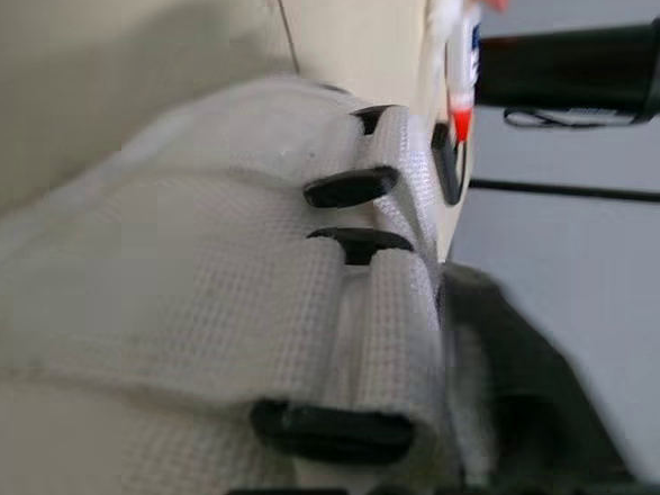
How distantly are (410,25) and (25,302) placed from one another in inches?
9.10

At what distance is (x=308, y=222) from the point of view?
0.238ft

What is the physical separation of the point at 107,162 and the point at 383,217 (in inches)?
2.11

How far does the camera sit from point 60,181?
78mm

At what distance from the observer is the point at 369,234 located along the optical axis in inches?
2.65

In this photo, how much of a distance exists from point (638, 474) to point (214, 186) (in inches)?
3.01

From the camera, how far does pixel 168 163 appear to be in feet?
0.27

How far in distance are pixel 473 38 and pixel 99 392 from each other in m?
0.33

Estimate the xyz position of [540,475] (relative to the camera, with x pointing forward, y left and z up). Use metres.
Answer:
(0.060, -0.029, -0.032)

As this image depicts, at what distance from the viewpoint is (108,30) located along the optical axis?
0.274 ft

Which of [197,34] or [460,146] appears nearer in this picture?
[197,34]

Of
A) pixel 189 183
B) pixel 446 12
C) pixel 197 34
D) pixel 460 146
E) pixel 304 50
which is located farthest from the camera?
pixel 460 146

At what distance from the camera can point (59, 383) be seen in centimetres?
6.3

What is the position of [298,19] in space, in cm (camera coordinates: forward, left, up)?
(13.8, 1.0, 7.2)

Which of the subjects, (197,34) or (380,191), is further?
(197,34)

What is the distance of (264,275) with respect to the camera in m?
0.07

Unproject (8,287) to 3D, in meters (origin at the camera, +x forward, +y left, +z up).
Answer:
(0.069, 0.050, -0.006)

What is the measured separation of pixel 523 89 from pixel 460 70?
0.11 m

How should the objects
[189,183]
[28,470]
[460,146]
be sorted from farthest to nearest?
[460,146], [189,183], [28,470]

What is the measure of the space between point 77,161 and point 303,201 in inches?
1.67

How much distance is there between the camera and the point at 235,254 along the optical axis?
0.221 feet

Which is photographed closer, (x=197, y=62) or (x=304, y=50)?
(x=197, y=62)

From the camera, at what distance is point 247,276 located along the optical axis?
0.215 ft
